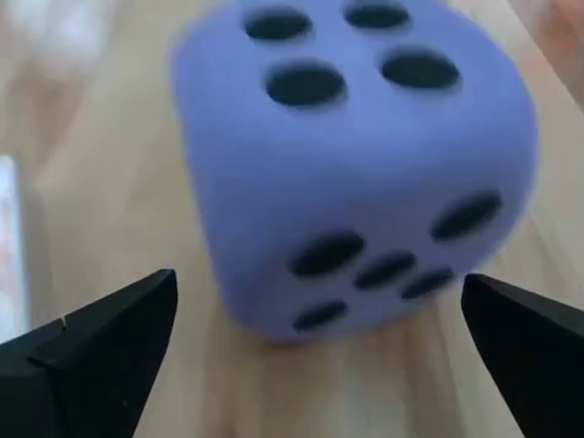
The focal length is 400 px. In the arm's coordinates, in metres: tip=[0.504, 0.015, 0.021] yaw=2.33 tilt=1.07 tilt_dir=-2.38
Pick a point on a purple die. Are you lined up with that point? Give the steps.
Purple die: pixel (353, 101)
Where the gripper would land, going straight down: (316, 331)
Gap right in the image ~ 0.006 m
Gap up in the image ~ 0.025 m
Image right, in the arm's axes = (cos(yaw), sin(yaw)) = (cos(2.33), sin(2.33)) = (-0.688, 0.725)
Image up, in the arm's axes = (-sin(yaw), cos(yaw)) = (-0.725, -0.688)
Move = gap right * image right + gap up * image up = 0.006 * (-0.688, 0.725) + 0.025 * (-0.725, -0.688) = (-0.022, -0.013) m
Goal = tip + move = (0.504, 0.015) + (-0.022, -0.013) = (0.482, 0.002) m
Length of the move = sqrt((-0.022)**2 + (-0.013)**2) = 0.026 m
Lined up (within 0.02 m)? 0.026 >= 0.02, so no
